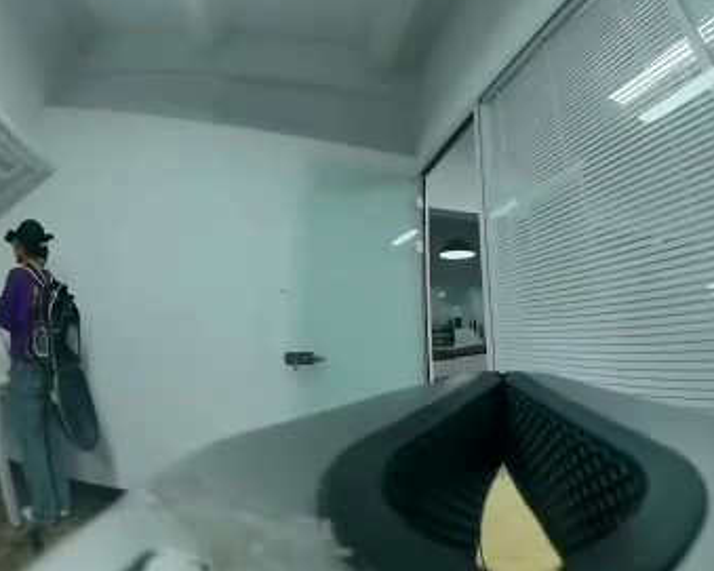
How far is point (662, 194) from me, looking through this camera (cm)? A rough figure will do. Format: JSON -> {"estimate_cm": 50}
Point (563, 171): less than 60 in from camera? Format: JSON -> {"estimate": true}
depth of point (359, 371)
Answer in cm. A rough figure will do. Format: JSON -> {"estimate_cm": 209}
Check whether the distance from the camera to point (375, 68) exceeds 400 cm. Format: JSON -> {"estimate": false}
